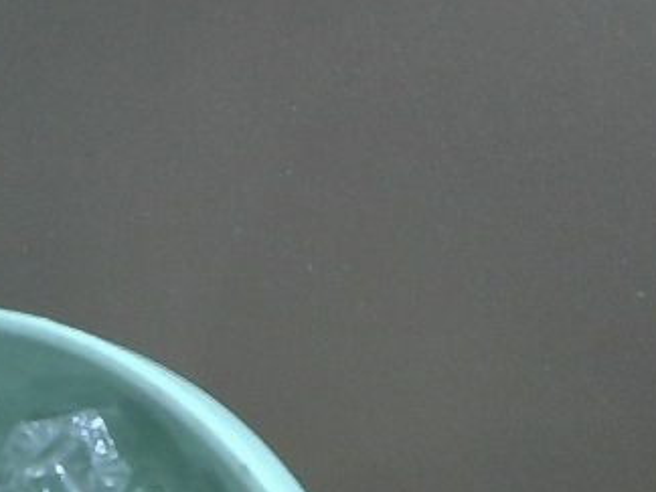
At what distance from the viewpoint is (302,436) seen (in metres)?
0.226

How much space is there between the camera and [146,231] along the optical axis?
24.0 centimetres

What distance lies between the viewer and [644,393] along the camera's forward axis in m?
0.205

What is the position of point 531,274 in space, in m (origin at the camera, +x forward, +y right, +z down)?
(0.212, 0.046, 0.006)

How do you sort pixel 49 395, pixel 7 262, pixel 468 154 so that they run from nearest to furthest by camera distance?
pixel 49 395 → pixel 468 154 → pixel 7 262

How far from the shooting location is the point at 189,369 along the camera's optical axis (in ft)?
0.770

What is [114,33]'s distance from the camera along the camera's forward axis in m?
0.243

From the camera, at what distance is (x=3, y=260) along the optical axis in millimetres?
251

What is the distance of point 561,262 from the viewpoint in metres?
0.210

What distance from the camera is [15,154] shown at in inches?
9.89

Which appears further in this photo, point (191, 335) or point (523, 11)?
point (191, 335)

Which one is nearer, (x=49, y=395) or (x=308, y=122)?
(x=49, y=395)

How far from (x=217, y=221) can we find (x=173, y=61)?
43 mm

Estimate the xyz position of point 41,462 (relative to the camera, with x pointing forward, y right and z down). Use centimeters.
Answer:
(19.6, -6.0, 4.5)

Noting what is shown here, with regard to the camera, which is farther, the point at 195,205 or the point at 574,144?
the point at 195,205

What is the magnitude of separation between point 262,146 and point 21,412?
0.084 m

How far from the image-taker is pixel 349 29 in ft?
0.740

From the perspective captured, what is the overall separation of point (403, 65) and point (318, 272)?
5.3cm

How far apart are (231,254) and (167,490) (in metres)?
0.062

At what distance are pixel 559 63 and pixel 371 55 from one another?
0.144ft

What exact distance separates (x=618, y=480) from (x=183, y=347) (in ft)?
0.348

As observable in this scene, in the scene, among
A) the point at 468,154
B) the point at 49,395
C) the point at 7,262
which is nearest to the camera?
the point at 49,395

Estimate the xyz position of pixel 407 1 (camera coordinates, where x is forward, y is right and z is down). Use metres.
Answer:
(0.222, 0.019, -0.058)
